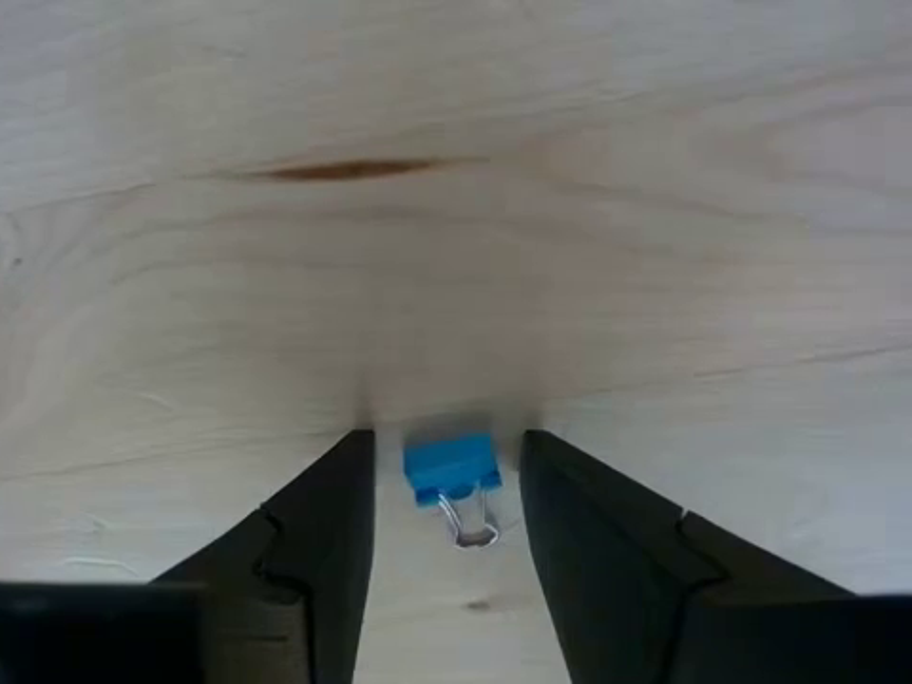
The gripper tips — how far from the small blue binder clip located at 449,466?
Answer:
0.6 cm
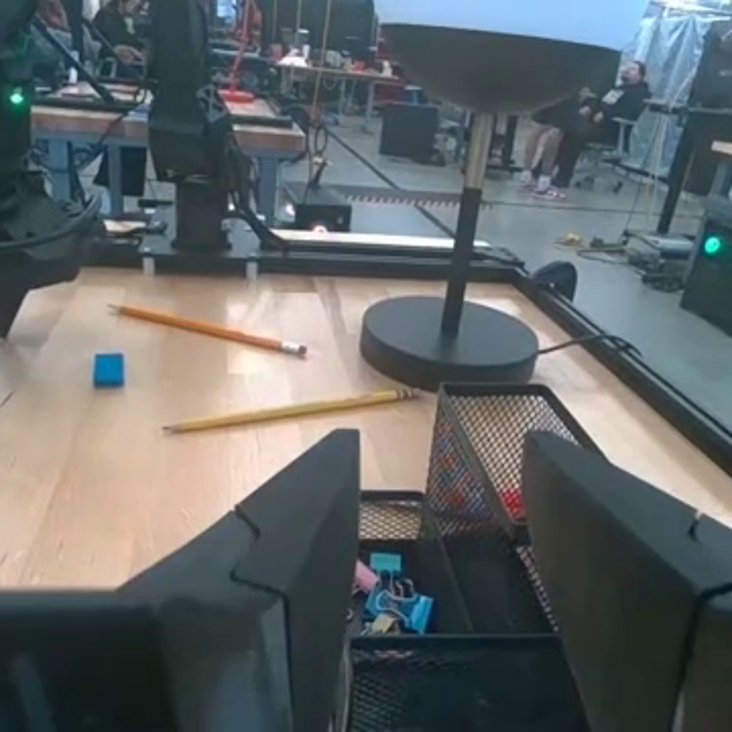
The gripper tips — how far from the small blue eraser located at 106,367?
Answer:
42.4 cm
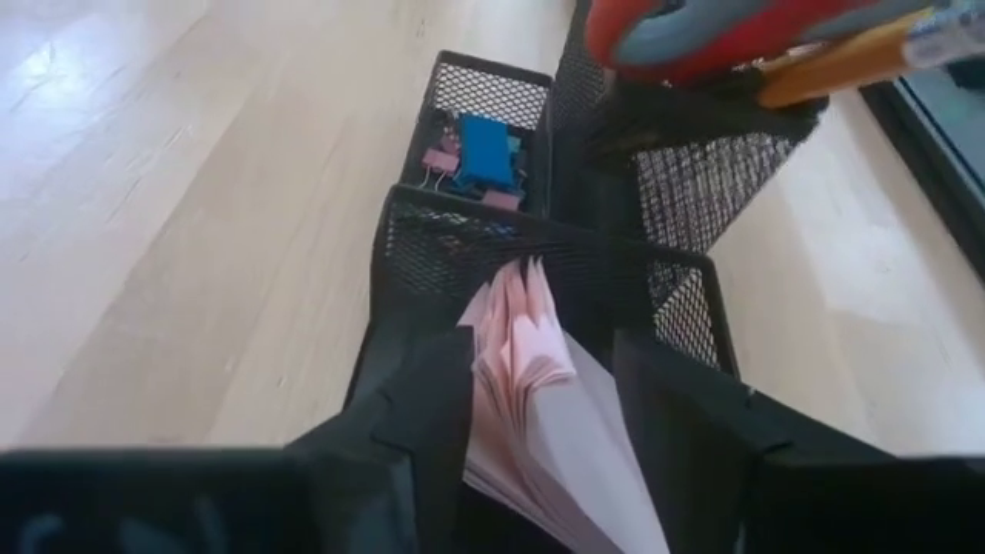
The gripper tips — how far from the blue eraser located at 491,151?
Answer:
13.1 cm
